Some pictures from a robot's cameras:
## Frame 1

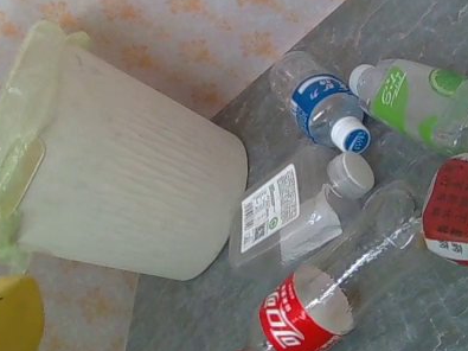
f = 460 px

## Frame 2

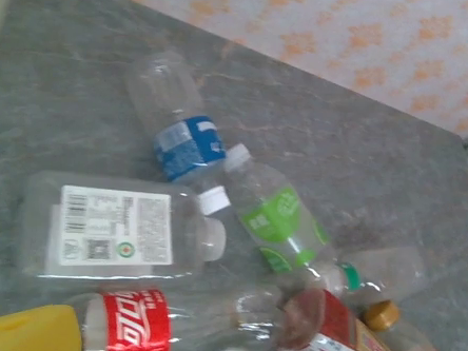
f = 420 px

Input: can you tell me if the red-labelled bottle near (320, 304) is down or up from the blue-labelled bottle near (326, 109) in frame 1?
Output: down
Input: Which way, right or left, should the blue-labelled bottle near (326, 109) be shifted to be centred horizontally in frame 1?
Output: left
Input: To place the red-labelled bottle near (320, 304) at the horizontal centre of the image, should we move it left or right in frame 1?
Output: left
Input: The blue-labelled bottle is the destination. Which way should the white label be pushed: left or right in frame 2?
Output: right
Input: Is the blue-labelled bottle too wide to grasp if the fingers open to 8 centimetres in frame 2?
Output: no
